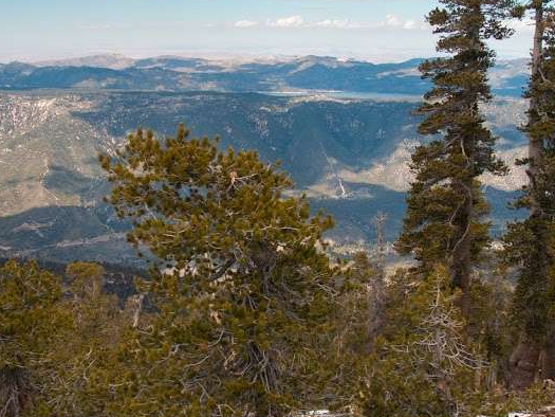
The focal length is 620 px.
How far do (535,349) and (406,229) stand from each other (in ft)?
25.6

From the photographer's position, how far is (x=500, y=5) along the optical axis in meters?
23.0

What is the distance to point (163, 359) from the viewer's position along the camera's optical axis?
966 cm

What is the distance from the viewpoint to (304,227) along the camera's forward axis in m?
9.85

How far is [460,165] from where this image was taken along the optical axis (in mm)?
22531

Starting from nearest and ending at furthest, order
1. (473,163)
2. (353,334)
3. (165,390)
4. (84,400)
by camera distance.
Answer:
(165,390), (84,400), (473,163), (353,334)

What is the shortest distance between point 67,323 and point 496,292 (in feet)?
178

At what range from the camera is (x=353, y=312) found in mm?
12647

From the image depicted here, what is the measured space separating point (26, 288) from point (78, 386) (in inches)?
99.5

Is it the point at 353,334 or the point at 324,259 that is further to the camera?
the point at 353,334

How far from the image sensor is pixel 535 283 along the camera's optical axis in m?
25.2

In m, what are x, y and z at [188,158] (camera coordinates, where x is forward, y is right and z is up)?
(9.98, -1.42, 0.79)

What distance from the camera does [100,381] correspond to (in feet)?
36.8

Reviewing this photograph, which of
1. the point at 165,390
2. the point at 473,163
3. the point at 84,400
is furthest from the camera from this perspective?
the point at 473,163

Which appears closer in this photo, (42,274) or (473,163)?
(42,274)

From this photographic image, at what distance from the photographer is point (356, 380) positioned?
35.5 feet

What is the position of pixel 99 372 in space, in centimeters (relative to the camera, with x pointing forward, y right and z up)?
(1200, -349, -322)

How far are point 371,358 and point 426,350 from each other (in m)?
0.97

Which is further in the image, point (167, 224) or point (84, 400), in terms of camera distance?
point (84, 400)

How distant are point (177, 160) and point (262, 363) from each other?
3504 mm

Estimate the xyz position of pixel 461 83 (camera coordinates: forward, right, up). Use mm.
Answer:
(22412, 6426, 4351)

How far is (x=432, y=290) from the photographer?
37.6 feet

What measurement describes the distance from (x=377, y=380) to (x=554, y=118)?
1754cm
